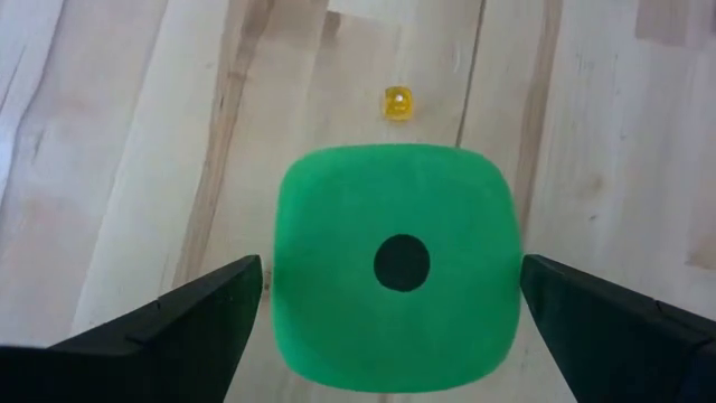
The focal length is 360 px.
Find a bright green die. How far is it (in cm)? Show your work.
Location: (398, 255)
Endpoints: (275, 263), (518, 273)
Apparent size = √((518 − 275)² + (273 − 263)²) = 243 px
True size ≈ 7.5 cm
Distance = focal length × true size / apparent size = 360 × 7.5 / 243 = 11.1 cm
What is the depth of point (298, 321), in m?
0.110
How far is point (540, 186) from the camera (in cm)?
19.4
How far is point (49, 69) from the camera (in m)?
0.195
